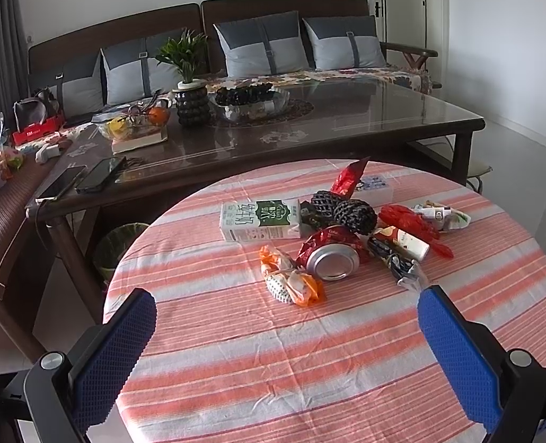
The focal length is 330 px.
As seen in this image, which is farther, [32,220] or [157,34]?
[157,34]

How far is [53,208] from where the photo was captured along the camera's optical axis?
0.621 m

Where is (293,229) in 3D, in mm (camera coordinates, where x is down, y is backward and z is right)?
(12, -477, 31)

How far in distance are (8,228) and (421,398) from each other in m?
0.989

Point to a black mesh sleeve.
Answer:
(344,209)

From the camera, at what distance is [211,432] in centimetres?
25.4

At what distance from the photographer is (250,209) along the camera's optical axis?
490 mm

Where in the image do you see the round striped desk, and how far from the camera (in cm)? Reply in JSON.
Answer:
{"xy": [342, 379], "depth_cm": 29.3}

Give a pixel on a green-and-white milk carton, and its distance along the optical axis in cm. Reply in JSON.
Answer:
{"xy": [260, 219], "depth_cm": 47.4}

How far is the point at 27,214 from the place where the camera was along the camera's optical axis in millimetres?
603

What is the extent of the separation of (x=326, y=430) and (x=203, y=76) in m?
2.148

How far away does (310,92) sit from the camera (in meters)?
1.183

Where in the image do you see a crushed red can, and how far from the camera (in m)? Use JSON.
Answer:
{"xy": [331, 258], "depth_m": 0.386}

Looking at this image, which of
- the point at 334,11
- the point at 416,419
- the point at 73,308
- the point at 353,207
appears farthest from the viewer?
the point at 334,11

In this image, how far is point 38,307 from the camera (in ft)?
2.741

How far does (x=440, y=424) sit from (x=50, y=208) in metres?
0.799

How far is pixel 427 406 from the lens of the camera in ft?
0.819

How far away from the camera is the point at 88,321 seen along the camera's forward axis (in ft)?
2.856

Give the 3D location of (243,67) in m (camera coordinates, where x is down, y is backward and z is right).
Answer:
(-0.983, -1.914, -0.197)

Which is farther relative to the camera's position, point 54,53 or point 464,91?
point 464,91

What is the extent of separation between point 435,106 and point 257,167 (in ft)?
2.253
